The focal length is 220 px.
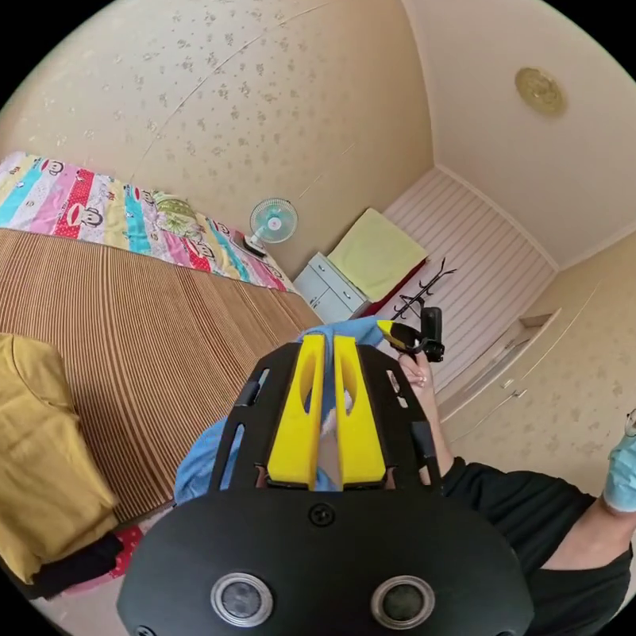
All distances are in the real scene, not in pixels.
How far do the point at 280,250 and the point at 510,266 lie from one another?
135.41 inches

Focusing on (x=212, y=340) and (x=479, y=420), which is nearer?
(x=212, y=340)

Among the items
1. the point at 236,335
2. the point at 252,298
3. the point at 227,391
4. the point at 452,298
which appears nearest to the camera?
the point at 227,391

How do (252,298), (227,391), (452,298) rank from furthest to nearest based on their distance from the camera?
1. (452,298)
2. (252,298)
3. (227,391)

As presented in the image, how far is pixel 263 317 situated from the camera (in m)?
1.204

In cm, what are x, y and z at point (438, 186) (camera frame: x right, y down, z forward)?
(200.1, -230.4, 316.8)

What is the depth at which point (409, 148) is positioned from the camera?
2.606m

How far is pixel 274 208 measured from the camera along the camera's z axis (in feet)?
6.175

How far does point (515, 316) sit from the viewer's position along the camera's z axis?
8.431 ft

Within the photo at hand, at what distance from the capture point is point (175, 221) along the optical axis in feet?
3.968

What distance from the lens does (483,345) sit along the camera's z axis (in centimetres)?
277.5

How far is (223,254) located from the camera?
1.484 meters

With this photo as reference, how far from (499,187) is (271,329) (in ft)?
12.239

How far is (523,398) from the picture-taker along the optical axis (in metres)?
1.085

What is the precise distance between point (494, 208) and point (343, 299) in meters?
3.004

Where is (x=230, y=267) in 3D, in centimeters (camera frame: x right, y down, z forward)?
(-57.1, -33.7, 140.5)

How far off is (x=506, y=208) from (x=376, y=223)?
2182mm

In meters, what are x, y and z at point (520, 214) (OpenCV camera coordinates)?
(3.011, -1.687, 2.357)

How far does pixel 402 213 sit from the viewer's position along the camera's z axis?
11.142 ft

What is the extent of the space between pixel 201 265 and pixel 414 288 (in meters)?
2.947

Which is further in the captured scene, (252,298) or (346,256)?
(346,256)

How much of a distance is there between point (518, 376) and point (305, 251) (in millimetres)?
2976

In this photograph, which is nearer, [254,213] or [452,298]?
[254,213]
